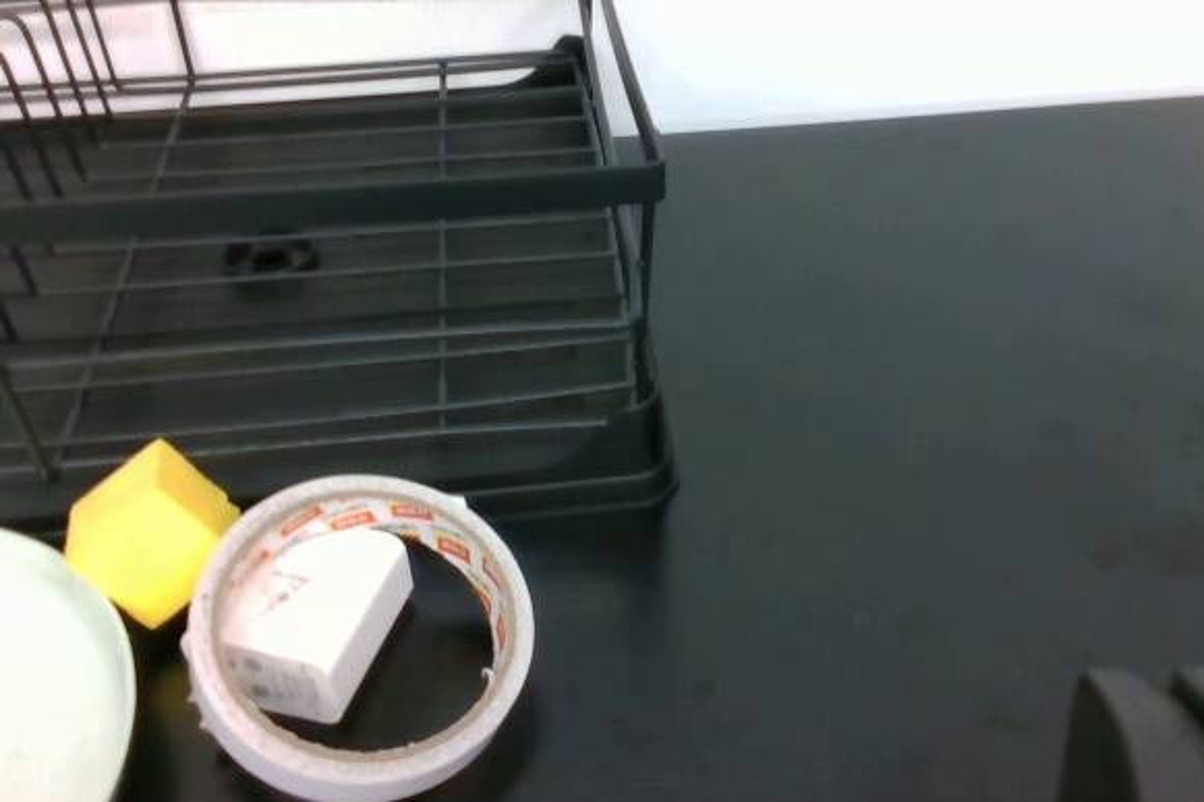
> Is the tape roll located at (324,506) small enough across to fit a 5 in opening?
Yes
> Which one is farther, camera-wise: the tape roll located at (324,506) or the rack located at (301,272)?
rack
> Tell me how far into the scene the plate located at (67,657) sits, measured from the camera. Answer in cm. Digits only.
38.6
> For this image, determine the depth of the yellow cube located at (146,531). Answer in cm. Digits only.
39.5
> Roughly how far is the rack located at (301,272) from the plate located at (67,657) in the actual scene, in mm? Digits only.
205
